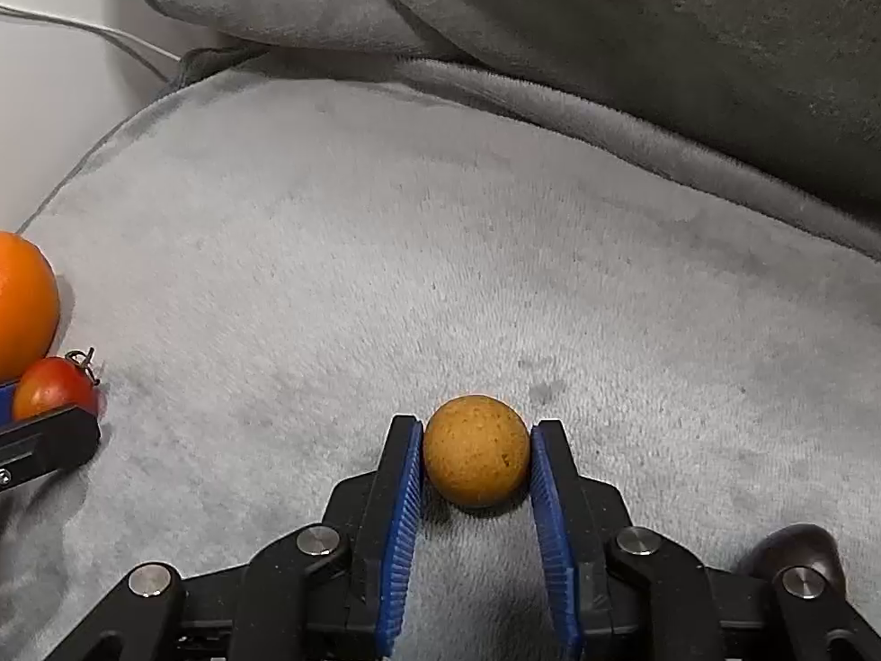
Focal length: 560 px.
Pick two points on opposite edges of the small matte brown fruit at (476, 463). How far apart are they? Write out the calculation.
True span ≈ 2.4 cm
Edge pixels: (476, 395), (476, 507)
Span in the image = 507 − 395 = 112 px
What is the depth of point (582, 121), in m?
0.20
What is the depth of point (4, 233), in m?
0.17
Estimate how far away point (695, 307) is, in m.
0.14
